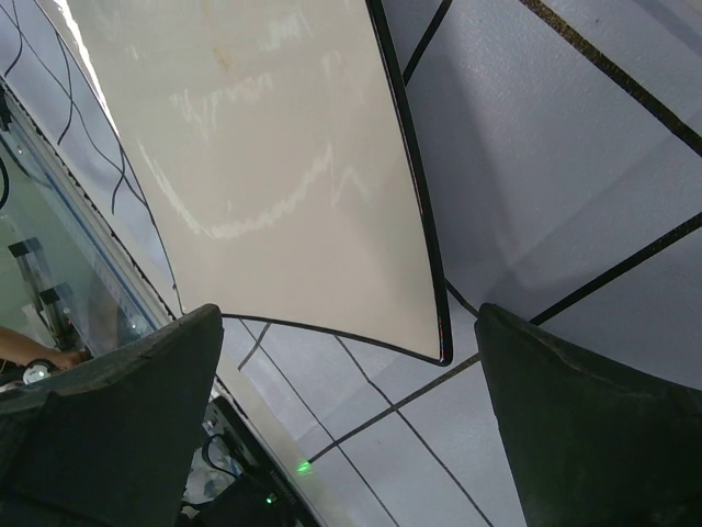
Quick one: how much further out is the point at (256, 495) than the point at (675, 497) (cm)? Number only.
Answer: 30.1
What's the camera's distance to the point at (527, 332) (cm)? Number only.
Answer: 11.3
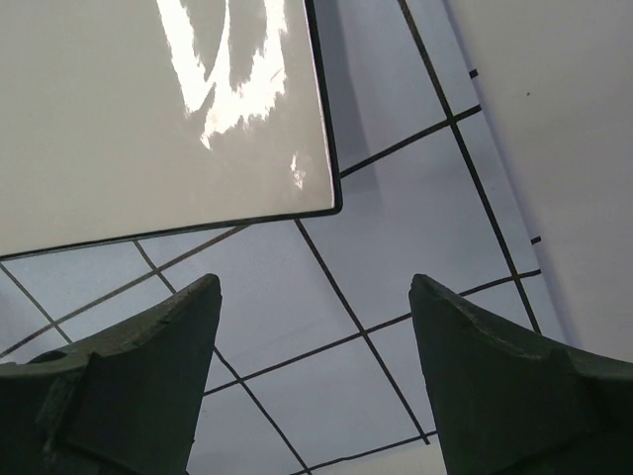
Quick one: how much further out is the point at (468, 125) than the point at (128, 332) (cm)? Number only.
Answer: 7.8
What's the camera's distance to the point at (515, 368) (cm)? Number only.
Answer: 7.1
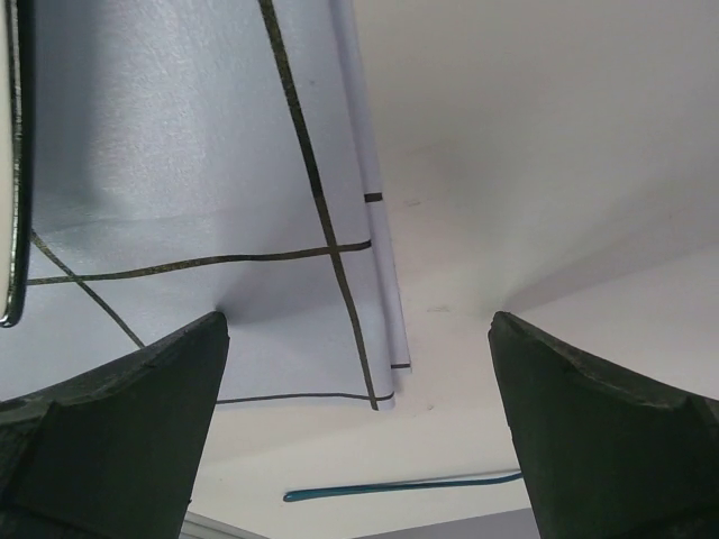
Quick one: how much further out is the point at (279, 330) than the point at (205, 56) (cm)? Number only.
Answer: 6.9
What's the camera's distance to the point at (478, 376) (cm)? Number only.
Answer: 18.5
